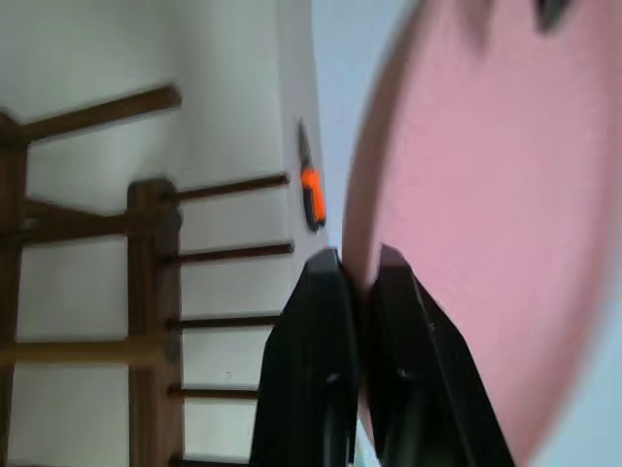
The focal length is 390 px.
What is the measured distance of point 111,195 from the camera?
0.211m

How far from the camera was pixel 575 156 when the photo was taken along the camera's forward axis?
176mm

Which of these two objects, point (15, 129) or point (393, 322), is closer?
point (393, 322)

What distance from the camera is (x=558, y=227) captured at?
0.608 feet

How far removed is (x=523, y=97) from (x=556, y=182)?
53mm

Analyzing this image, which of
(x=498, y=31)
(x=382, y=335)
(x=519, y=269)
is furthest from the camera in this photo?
(x=519, y=269)

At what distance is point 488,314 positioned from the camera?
0.158 m

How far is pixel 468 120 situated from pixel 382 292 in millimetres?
84

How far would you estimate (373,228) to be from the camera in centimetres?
7.5

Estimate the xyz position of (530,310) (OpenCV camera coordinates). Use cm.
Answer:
(10.6, 3.7, 18.0)

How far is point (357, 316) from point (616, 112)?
17.3 centimetres

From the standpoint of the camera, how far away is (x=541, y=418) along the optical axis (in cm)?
17.7

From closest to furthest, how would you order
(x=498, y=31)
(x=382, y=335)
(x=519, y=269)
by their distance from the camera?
(x=382, y=335) → (x=498, y=31) → (x=519, y=269)

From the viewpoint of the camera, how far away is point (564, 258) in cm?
19.1

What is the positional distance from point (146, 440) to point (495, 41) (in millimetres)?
244

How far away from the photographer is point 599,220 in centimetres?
19.4

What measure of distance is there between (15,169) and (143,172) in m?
0.089

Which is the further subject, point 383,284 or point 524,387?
point 524,387

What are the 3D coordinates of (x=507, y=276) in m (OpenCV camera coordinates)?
(0.088, 0.019, 0.165)

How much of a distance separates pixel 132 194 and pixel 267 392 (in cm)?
18.6

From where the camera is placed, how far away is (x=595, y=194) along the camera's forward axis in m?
0.189

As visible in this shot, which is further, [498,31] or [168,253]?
[168,253]

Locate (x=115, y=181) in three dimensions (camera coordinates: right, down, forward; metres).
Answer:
(-0.107, -0.029, 0.214)
